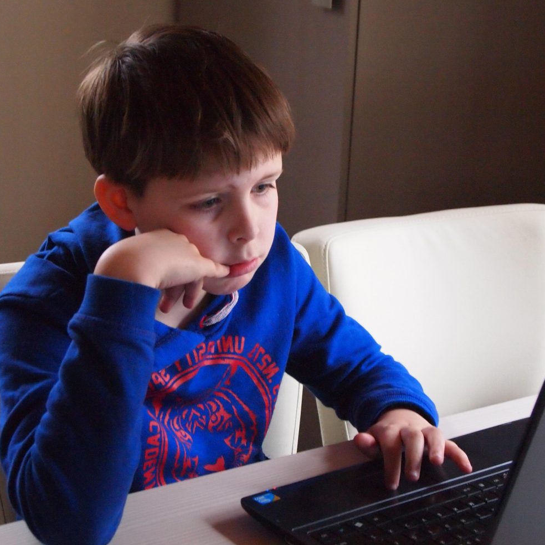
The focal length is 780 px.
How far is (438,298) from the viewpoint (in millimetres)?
1249

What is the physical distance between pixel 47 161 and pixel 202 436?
1549 millimetres

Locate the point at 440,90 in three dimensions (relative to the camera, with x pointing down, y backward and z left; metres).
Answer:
(-0.48, -2.07, -0.45)

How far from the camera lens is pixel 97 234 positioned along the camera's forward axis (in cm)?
91

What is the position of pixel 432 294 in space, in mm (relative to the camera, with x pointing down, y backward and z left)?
(35, -1243, -254)

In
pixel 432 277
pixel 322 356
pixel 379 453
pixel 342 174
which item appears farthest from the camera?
pixel 342 174

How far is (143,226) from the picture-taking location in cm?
86

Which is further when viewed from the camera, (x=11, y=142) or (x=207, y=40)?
(x=11, y=142)

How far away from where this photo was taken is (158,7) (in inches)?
92.3

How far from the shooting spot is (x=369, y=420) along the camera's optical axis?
0.93m

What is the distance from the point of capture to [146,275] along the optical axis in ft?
2.36

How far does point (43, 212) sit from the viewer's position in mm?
2313

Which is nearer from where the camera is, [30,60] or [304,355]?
[304,355]

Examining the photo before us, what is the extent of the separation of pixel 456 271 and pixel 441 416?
24cm

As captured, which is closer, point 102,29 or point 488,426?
point 488,426

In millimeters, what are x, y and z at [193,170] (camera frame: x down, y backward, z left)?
(-103, -790, 80)

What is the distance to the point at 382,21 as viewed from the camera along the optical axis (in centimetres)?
195

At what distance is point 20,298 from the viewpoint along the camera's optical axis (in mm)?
818

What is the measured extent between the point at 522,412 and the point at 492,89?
135cm

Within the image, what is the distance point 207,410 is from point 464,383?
1.70 ft

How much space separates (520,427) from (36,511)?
1.69ft

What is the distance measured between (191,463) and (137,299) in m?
0.32

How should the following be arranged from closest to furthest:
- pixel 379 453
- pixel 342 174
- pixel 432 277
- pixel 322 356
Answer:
pixel 379 453 < pixel 322 356 < pixel 432 277 < pixel 342 174
